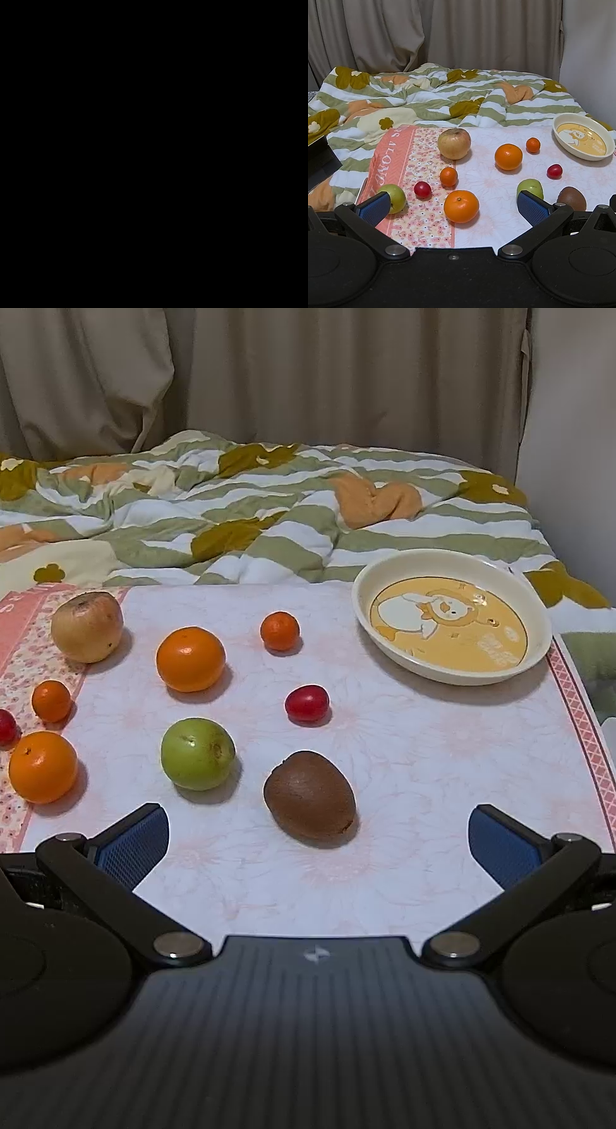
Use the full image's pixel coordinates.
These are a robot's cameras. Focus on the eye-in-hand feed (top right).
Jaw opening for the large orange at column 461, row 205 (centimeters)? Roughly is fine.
6 centimeters
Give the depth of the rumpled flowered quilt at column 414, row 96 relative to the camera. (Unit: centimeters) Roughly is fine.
107 centimeters
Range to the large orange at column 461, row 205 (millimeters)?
308 millimeters
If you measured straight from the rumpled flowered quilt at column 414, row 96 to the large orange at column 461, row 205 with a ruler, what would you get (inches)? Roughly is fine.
35 inches
